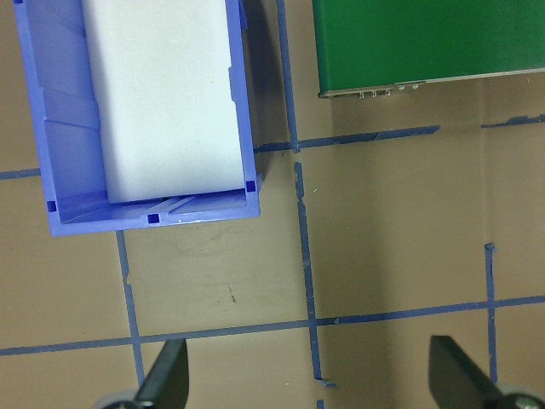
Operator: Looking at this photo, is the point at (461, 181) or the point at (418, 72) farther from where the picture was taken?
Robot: The point at (461, 181)
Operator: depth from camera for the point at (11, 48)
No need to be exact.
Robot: 492 millimetres
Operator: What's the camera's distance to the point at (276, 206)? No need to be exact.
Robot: 513 millimetres
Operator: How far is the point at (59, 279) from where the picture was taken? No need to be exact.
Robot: 531 millimetres
